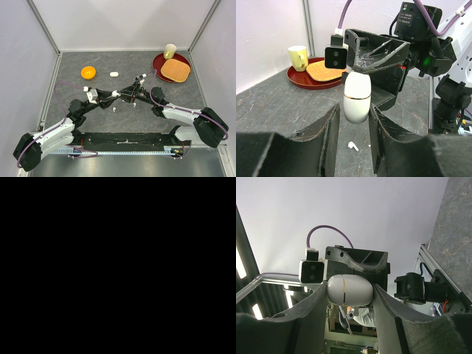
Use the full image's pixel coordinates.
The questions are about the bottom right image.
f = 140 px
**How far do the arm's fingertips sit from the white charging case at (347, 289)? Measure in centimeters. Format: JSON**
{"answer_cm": 1.7}

